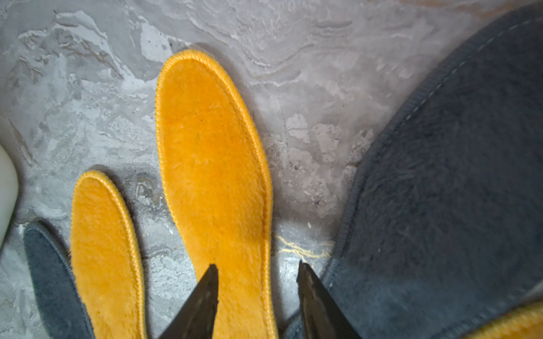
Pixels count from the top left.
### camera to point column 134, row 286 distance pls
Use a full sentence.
Point column 134, row 286 is at a depth of 15.6 cm.

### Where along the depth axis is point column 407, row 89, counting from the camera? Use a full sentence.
From the lens, point column 407, row 89 is about 9.3 cm away.

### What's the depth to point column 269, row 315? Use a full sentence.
In camera coordinates, point column 269, row 315 has a depth of 11.8 cm.

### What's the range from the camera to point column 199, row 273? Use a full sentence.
From the viewpoint of this photo, point column 199, row 273 is 13.5 cm away.

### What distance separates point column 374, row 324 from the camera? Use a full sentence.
The camera sees point column 374, row 324 at a depth of 10.5 cm.

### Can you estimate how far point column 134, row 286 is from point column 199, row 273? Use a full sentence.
Measured point to point, point column 199, row 273 and point column 134, row 286 are 6.8 cm apart.

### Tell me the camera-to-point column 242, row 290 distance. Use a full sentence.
In this image, the depth of point column 242, row 290 is roughly 12.2 cm.

